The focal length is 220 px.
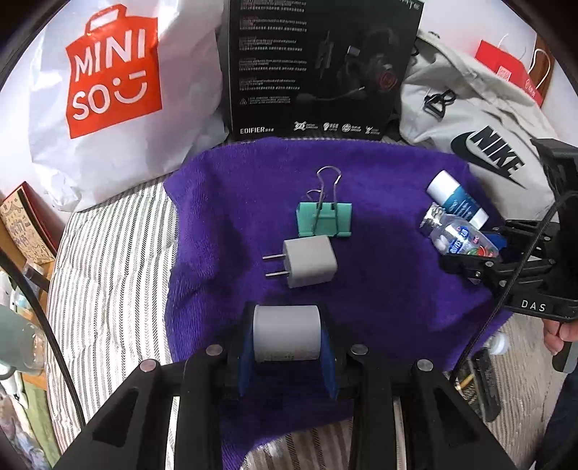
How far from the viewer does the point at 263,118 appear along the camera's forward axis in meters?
0.216

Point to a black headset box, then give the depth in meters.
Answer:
[318,65], 0.168 meters

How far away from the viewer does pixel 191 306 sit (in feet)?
0.334

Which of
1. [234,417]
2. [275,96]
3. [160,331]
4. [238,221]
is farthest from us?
[275,96]

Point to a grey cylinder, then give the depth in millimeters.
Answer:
(286, 333), 94 millimeters

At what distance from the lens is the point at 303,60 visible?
0.530 feet

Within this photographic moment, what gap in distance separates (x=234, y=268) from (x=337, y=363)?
90 mm

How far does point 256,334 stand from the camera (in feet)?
0.308

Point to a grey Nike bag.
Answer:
(481, 119)

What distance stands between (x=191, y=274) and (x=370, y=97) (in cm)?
26.7

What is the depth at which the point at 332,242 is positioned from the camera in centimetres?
16.6

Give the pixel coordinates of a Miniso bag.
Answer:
(108,90)

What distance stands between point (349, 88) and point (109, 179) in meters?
0.268

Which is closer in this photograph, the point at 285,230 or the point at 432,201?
the point at 285,230

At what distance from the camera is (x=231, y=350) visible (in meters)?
0.077

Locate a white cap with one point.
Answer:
[499,342]

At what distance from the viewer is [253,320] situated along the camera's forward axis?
0.099 meters

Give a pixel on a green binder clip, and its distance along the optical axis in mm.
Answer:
[324,218], 162 mm

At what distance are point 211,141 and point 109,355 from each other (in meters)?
0.223

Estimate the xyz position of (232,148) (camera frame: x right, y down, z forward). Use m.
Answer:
(-0.046, -0.089, 0.173)

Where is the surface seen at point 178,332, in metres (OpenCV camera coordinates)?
(-0.053, 0.040, 0.095)

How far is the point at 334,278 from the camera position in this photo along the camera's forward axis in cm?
15.1

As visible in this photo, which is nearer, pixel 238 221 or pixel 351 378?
pixel 351 378
